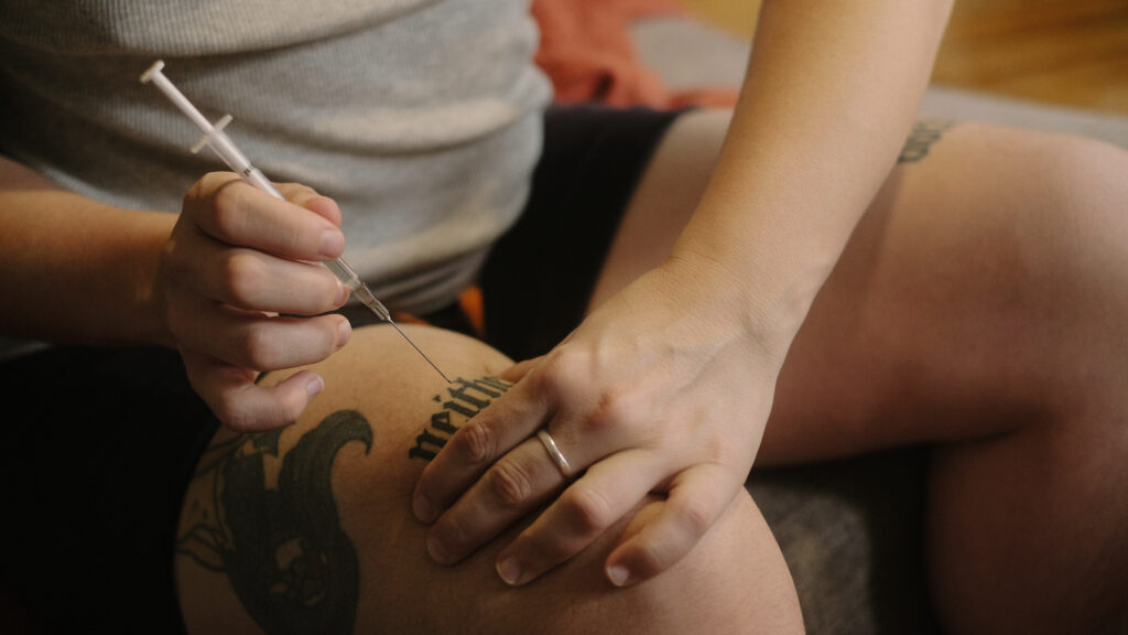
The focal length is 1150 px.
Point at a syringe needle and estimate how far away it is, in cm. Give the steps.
Position in the image: (268, 186)
Opposite edges: (150, 66), (448, 383)
Apparent size = √((448 - 150)² + (383 - 66)²) = 435 px
Real size ≈ 15.0 cm
Depth = focal length × real size / apparent size = 1150 × 15.0 / 435 = 39.7 cm
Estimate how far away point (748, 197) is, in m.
0.450
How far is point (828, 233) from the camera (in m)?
0.457
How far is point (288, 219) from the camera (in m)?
0.372
